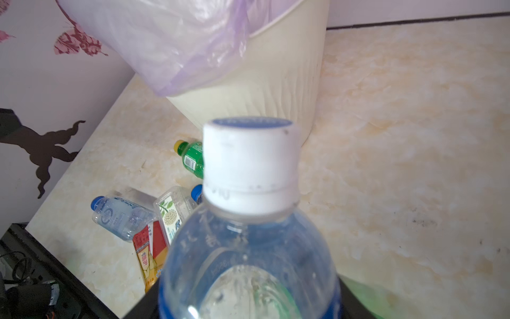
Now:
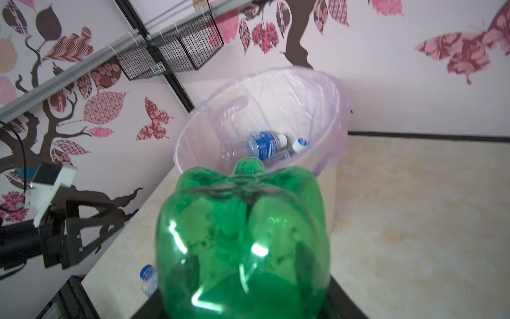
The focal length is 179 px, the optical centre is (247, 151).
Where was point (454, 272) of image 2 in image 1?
[436, 150]
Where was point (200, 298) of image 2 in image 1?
moved
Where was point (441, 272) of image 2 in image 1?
[423, 152]
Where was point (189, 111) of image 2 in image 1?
hidden
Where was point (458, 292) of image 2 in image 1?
[437, 167]
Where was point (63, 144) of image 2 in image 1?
out of view
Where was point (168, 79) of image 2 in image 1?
out of view
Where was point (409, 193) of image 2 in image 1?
[396, 82]
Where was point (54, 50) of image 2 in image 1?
out of view
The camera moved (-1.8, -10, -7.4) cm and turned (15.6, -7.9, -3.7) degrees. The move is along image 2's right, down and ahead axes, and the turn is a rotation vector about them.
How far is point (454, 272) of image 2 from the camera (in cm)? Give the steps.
Match in image 1: (436, 150)
Lens distortion: small, but non-square pixels can throw off triangulation
Estimated depth ≈ 29.6 cm
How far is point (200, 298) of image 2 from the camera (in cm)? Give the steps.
Match in image 1: it moved, so can't triangulate
Estimated depth ≈ 5.5 cm
